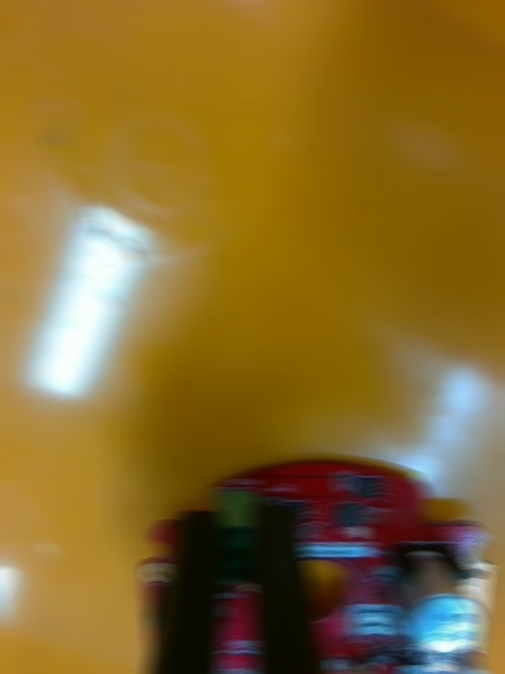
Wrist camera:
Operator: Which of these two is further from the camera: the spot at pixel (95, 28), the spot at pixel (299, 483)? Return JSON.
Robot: {"answer": "spot at pixel (299, 483)"}
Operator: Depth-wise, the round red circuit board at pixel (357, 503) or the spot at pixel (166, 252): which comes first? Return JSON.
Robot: {"answer": "spot at pixel (166, 252)"}
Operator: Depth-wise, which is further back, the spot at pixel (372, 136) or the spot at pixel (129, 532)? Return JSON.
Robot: {"answer": "spot at pixel (129, 532)"}
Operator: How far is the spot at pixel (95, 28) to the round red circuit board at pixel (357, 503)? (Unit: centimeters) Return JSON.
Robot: {"answer_cm": 12.1}
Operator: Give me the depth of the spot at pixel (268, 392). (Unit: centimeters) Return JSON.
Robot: {"answer_cm": 9.9}
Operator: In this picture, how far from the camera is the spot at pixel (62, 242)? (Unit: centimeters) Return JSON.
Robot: {"answer_cm": 8.7}
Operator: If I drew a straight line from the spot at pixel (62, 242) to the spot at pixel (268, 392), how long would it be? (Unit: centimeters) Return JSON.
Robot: {"answer_cm": 5.7}
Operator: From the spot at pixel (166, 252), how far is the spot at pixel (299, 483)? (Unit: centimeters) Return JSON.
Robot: {"answer_cm": 6.8}
